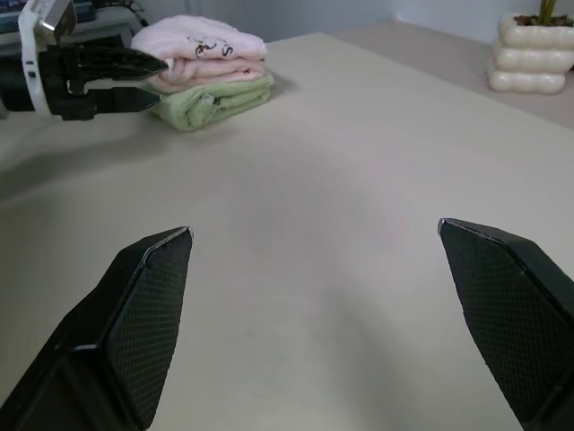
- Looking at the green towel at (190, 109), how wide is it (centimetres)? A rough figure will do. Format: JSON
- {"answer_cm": 4}
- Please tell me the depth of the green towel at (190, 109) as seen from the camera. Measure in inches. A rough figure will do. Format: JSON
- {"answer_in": 17}
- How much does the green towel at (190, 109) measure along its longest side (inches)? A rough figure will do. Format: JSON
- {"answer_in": 6}
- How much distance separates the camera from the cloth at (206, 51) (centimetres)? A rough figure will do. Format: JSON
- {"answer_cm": 42}
